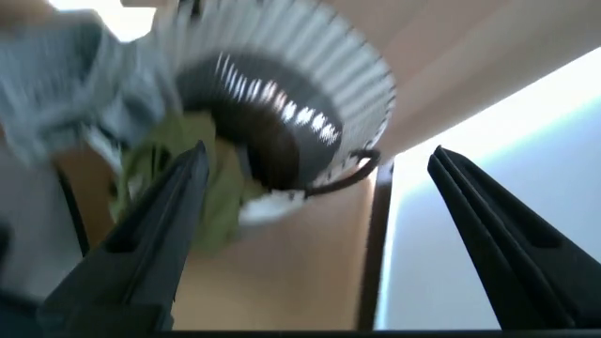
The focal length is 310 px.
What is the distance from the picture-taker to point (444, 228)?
76.4 centimetres

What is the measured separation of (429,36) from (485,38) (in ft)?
0.415

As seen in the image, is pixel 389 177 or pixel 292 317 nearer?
pixel 292 317

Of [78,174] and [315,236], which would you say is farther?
[315,236]

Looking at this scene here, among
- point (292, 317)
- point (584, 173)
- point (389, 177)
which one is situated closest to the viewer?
point (584, 173)

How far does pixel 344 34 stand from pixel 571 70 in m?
0.464

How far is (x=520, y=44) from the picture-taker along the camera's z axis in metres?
0.643

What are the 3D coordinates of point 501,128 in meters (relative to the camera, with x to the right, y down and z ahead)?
(0.486, -0.101, 0.726)

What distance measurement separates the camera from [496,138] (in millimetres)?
731

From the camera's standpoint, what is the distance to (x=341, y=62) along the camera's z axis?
0.606 m

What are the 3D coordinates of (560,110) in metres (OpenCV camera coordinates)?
(0.546, -0.126, 0.632)

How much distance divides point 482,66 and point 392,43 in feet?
0.725

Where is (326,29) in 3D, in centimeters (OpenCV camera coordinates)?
(5.1, -26.5, 57.3)

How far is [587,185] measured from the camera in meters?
0.556

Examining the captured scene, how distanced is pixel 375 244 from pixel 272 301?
0.349 m

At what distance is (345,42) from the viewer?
0.578 metres

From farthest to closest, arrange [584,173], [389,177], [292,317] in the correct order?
1. [389,177]
2. [292,317]
3. [584,173]

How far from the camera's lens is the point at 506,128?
0.716 m

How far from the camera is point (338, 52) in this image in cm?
59.6

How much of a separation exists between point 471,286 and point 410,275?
0.164 m

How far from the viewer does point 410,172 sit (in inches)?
36.01

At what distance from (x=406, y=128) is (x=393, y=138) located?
57 mm

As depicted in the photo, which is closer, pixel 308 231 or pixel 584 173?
pixel 584 173
